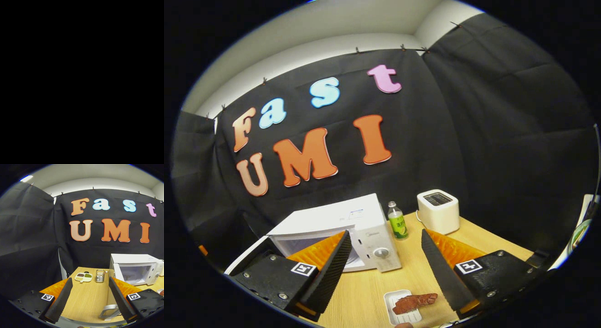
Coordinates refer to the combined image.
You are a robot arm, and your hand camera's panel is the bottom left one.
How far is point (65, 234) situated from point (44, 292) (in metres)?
1.07

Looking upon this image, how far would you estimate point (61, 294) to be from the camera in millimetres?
82

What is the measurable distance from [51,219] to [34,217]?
343 millimetres

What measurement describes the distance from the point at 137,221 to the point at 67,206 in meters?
1.03

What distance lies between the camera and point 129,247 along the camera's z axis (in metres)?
0.77

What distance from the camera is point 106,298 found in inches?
13.63

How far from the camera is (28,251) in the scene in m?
0.62

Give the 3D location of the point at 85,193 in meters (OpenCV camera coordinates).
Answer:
(0.030, -0.933, 0.875)

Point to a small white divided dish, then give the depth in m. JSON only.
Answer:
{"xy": [83, 276], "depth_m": 0.650}

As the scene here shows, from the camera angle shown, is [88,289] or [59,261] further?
[59,261]

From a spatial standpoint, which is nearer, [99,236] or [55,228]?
[99,236]

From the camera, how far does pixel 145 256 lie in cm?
47.0

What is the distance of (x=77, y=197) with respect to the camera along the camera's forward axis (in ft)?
3.01

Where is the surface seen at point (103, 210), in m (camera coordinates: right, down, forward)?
(0.265, -0.533, 0.820)

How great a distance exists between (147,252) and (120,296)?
3.412ft

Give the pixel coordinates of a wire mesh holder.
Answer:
[100, 276]

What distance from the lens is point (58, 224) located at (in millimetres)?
1066

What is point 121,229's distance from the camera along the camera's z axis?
0.77 m

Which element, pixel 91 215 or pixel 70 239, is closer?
pixel 91 215
